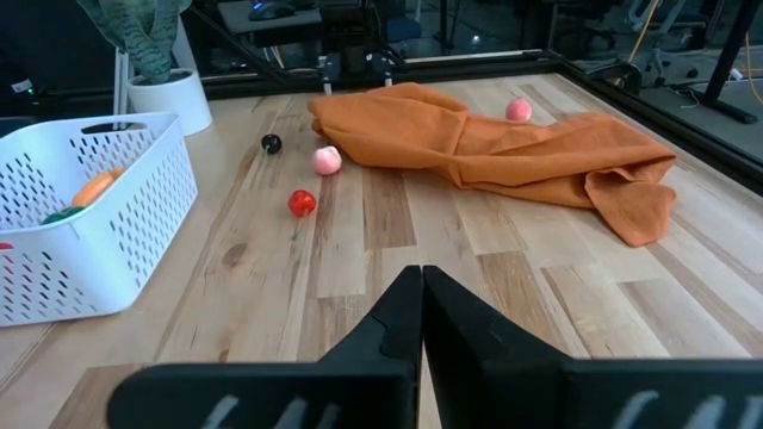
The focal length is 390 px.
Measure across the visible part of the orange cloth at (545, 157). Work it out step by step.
Actual size ≈ 37.9 cm
Endpoints: (335, 95), (675, 196)
Size in the image = √((675 − 335)² + (196 − 95)²) = 355 px
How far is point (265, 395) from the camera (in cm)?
3.6
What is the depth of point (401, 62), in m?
0.736
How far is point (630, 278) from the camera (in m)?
0.281
